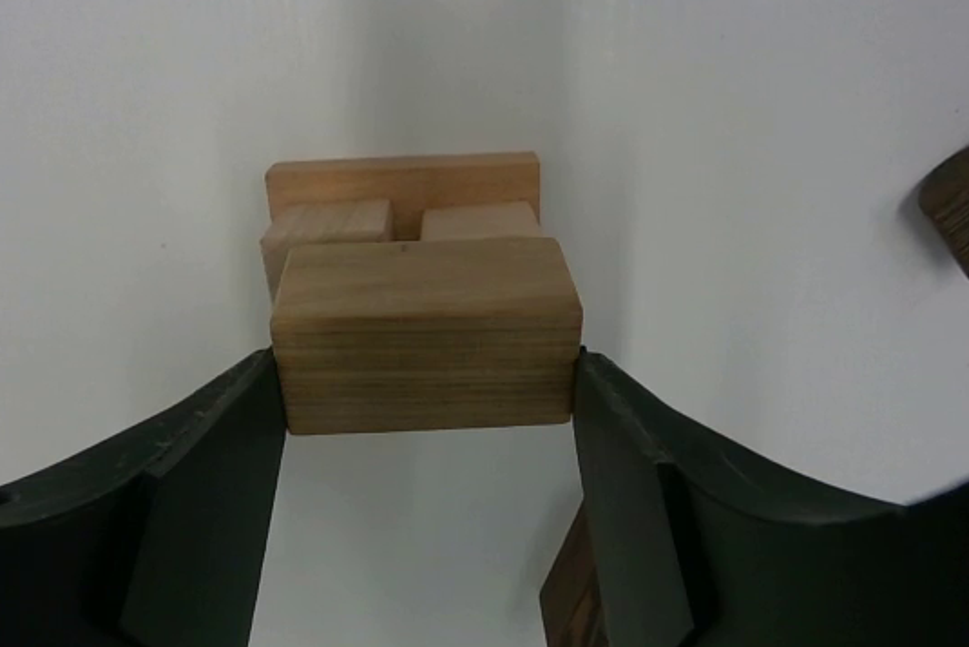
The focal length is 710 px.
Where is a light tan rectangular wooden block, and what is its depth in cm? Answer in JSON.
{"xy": [401, 336], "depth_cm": 13.8}
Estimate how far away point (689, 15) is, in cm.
19.0
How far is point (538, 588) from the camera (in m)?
0.265
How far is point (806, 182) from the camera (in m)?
0.208
